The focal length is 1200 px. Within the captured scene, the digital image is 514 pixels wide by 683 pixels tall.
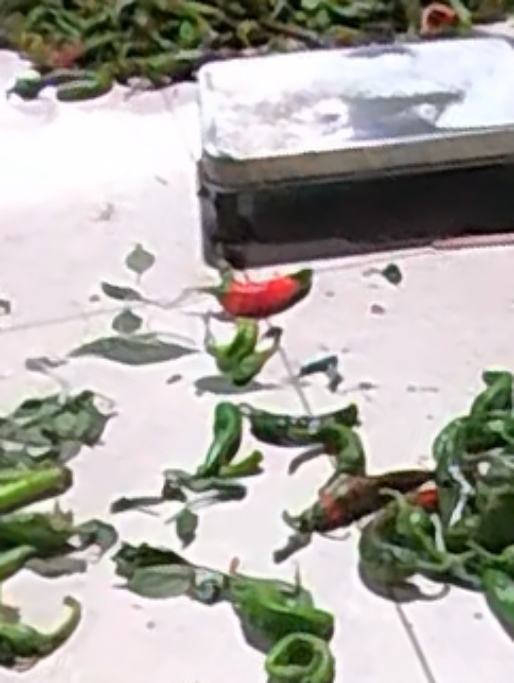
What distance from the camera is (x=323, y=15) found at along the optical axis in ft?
5.110

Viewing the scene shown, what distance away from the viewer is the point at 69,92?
5.084 feet

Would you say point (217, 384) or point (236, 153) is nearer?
point (217, 384)

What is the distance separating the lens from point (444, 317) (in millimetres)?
952

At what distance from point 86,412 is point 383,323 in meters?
0.244

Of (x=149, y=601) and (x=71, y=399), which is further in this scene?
(x=71, y=399)

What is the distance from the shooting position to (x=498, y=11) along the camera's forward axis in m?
1.602

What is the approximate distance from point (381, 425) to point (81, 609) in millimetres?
243

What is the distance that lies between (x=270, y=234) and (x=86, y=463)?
1.102ft

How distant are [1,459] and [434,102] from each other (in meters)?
0.510

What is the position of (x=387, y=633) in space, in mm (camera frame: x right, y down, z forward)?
(71, 159, 642)

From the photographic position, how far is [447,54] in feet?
4.032

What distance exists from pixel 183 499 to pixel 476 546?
0.200 m

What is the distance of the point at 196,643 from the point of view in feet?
2.143

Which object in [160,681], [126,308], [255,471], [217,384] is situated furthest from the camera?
[126,308]

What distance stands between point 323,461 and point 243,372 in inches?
5.78

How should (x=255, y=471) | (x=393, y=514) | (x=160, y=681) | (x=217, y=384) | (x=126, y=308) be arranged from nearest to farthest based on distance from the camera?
(x=160, y=681)
(x=393, y=514)
(x=255, y=471)
(x=217, y=384)
(x=126, y=308)

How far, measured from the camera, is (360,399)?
84.8 centimetres

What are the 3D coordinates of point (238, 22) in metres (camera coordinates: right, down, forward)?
(-0.021, -0.409, 1.574)

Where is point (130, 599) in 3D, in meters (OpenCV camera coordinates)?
(-0.073, 0.149, 0.693)

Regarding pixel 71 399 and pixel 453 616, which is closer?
pixel 453 616

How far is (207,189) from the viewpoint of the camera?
123.0 centimetres

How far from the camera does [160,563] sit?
71.0cm
